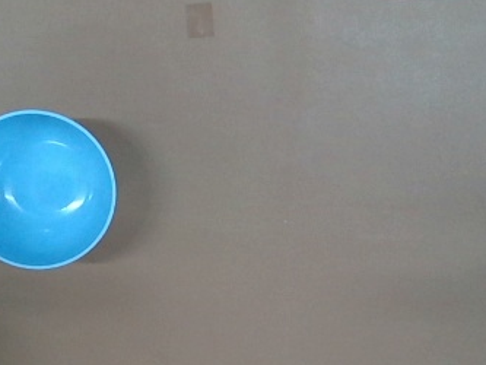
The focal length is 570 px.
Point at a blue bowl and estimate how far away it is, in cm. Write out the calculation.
Position in the image: (35, 191)
Edges: (35, 110), (35, 267)
Span in pixels = 267 − 110 = 157 px
True span ≈ 13.5 cm
Depth = focal length × true span ÷ span in pixels = 570 × 13.5 ÷ 157 = 49.0 cm
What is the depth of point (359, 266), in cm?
54.9
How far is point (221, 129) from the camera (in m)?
0.523
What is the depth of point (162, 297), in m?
0.548
